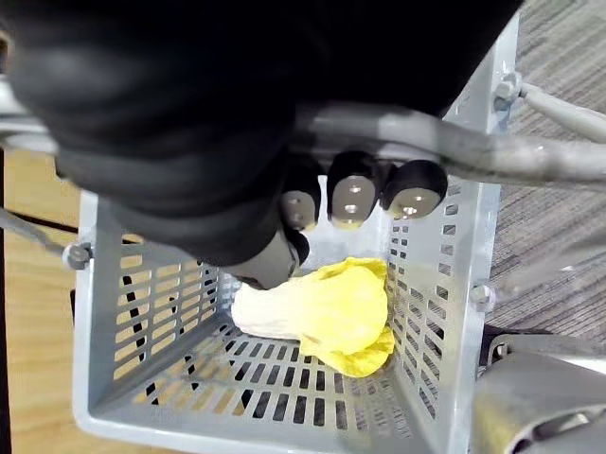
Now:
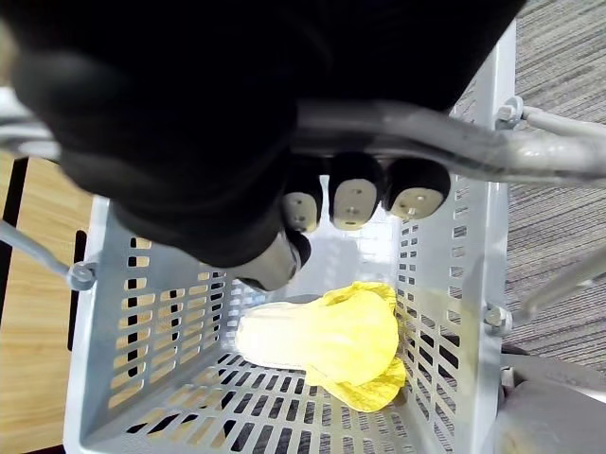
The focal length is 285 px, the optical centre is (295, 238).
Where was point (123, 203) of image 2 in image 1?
on the gripper
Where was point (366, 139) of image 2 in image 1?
on the gripper
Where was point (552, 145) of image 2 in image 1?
moved
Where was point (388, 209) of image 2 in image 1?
on the gripper
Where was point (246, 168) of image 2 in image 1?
on the gripper
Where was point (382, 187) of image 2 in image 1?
on the gripper
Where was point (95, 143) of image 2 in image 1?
on the gripper
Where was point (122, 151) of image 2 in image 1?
on the gripper
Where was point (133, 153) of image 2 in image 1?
on the gripper
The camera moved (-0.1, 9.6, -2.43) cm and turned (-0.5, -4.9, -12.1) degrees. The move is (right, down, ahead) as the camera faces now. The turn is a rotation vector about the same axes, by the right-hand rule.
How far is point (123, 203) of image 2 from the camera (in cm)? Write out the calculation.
Match in image 1: it moves with the camera, so can't triangulate
Estimated depth: about 5.8 cm
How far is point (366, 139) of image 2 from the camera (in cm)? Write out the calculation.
Match in image 1: it moves with the camera, so can't triangulate
Estimated depth: about 7.3 cm
